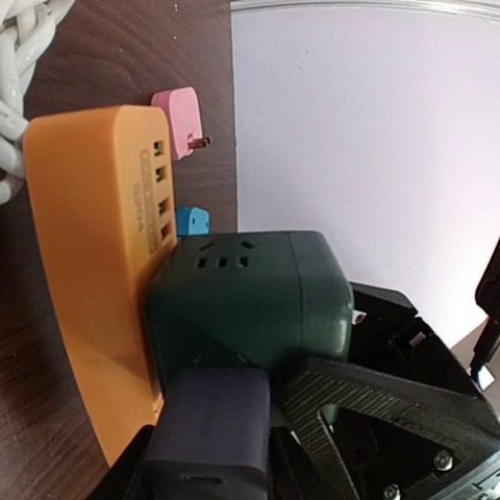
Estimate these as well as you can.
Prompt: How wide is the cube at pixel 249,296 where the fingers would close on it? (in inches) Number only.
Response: 2.2

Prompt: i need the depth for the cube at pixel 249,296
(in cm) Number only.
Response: 8.9

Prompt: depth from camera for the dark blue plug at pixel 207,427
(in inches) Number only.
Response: 2.9

